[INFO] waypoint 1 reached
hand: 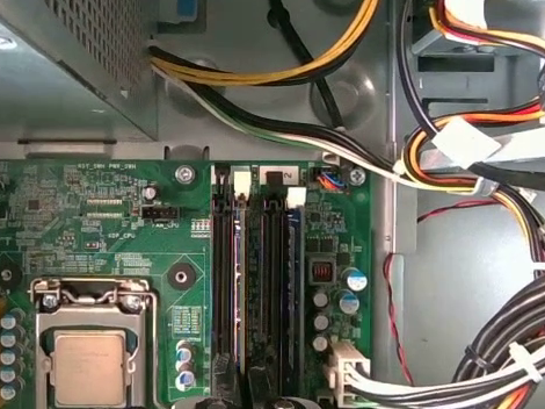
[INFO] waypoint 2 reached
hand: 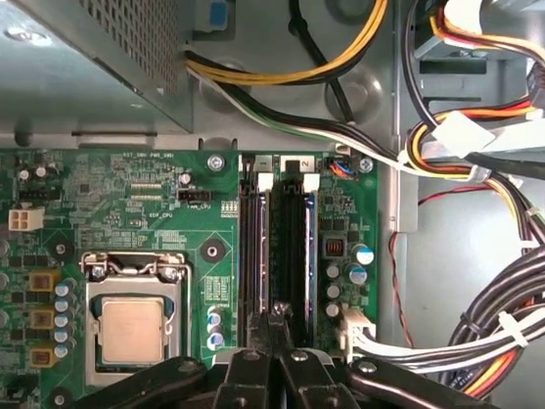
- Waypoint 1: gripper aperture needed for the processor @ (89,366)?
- Approx. 3.2 centimeters.
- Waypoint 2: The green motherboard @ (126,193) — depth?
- Approx. 19.0 centimeters.
